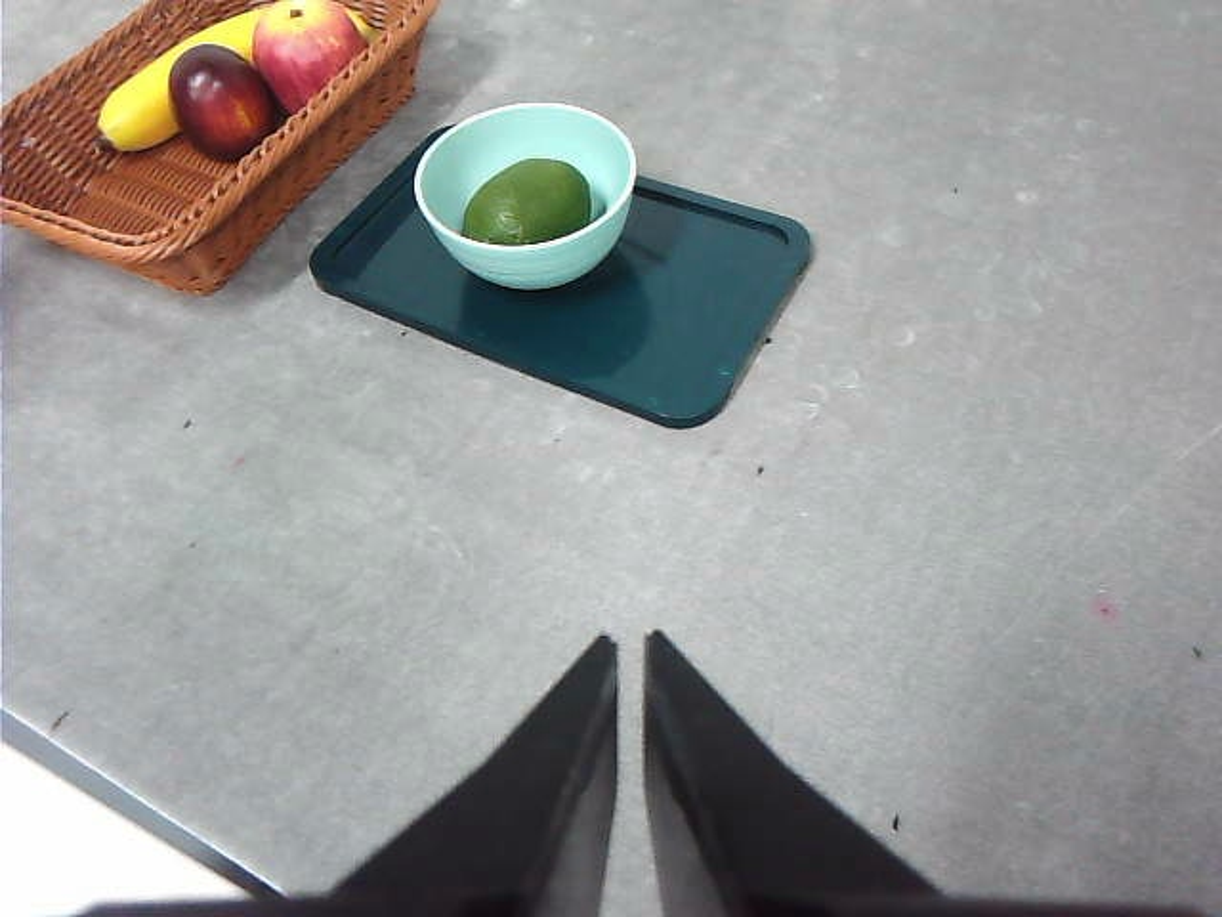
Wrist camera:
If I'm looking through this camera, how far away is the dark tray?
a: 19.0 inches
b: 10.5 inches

a

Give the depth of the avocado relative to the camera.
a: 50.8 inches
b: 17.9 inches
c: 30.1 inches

b

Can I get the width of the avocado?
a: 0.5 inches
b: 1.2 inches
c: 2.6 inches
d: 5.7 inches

c

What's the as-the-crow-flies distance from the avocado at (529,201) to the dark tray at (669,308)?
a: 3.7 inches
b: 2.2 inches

a

